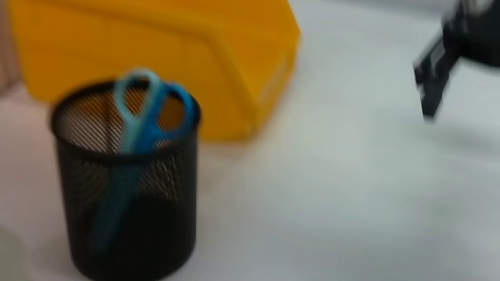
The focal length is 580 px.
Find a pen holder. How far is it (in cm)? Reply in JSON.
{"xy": [128, 186], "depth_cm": 31.2}
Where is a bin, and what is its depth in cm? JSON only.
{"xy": [144, 24], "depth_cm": 42.4}
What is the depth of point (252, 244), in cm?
39.7
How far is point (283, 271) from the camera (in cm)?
38.1
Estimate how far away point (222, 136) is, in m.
0.472
